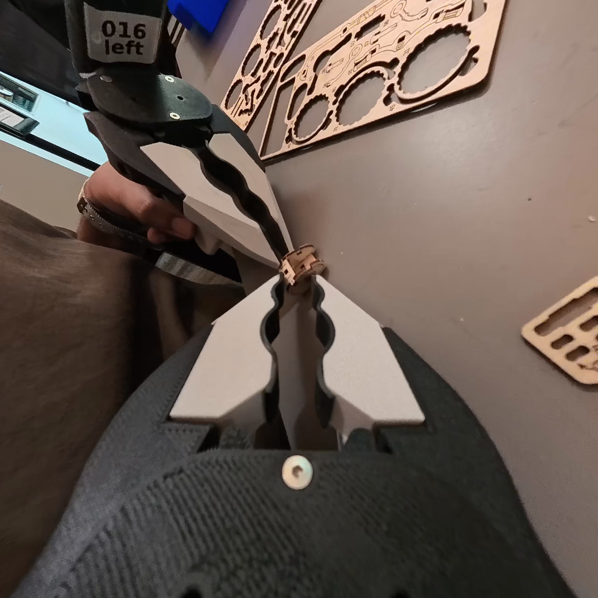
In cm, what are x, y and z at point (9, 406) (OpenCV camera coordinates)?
(-14.8, 5.5, 12.8)

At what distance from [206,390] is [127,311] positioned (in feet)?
0.554

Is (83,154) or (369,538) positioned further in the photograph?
(83,154)

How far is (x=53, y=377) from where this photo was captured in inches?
5.69

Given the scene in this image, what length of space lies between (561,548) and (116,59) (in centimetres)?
30.6

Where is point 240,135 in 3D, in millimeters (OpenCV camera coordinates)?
(-43, -120, 184)

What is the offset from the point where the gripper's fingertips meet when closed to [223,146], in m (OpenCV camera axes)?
(-0.052, -0.089, 0.018)

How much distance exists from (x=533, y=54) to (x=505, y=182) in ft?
0.178

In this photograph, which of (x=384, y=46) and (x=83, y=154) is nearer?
(x=384, y=46)

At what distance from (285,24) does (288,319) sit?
0.279m

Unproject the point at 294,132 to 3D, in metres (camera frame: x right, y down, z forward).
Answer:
(-0.004, -0.129, 0.194)

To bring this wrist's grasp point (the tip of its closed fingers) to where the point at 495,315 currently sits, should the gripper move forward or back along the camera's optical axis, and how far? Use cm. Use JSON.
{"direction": "back", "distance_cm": 5.6}

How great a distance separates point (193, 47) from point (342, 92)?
44.6 cm

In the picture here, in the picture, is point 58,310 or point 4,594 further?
point 58,310

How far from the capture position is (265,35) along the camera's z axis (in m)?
0.264

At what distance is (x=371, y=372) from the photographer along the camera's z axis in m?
0.076

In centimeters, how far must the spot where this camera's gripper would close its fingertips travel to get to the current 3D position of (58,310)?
16.4

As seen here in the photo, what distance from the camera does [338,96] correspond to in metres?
0.174

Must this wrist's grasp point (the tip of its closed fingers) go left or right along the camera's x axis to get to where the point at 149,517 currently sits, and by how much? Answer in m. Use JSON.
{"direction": "left", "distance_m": 0.026}

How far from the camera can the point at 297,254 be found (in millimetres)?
153

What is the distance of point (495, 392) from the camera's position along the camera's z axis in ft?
0.302

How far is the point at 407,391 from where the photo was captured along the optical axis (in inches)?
2.77

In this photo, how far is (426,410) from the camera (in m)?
0.066

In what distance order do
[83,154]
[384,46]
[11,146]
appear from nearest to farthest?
[384,46] < [11,146] < [83,154]

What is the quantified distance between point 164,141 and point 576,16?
0.663ft

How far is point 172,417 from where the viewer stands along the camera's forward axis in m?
0.064

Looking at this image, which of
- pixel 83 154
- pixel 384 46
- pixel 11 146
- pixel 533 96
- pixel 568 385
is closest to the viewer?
pixel 568 385
